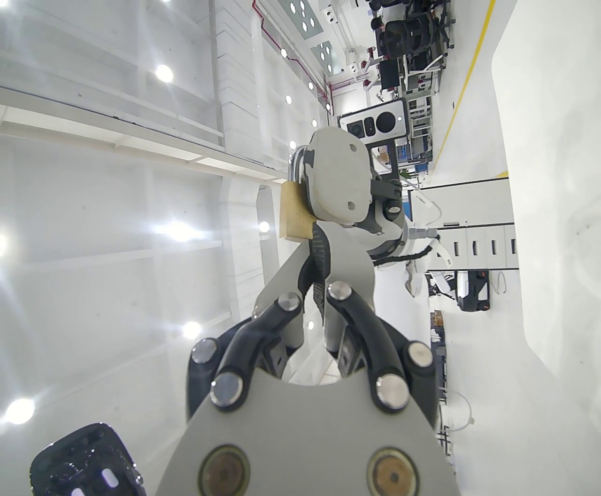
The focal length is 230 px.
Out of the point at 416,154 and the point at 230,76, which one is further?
the point at 416,154

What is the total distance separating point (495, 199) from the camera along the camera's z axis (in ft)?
5.726

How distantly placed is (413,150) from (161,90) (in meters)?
5.709

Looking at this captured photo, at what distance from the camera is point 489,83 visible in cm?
212.7

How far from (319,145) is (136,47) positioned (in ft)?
16.705

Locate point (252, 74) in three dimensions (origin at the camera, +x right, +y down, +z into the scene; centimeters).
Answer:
(-113.0, -350.4, 482.2)

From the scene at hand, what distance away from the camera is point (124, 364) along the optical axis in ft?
9.511

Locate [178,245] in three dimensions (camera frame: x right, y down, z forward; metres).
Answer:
(-2.094, 0.197, 3.668)

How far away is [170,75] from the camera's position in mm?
3731

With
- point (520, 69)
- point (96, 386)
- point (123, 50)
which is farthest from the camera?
point (123, 50)

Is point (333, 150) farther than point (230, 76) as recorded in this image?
No

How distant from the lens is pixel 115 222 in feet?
9.864

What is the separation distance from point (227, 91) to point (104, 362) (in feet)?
16.191

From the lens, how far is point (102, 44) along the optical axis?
9.407ft

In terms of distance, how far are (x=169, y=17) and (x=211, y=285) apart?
194.19 inches

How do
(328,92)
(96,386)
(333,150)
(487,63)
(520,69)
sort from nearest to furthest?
1. (333,150)
2. (520,69)
3. (487,63)
4. (96,386)
5. (328,92)

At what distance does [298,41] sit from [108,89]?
17.809 feet

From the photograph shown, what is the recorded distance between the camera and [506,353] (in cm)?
220.4

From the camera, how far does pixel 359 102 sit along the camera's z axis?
6.388m

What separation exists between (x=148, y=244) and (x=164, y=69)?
301.8 cm

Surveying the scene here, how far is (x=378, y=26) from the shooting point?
11.762ft

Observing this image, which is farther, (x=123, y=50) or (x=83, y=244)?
(x=123, y=50)

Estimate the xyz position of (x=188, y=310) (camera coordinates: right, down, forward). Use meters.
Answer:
(-1.987, 1.334, 3.764)
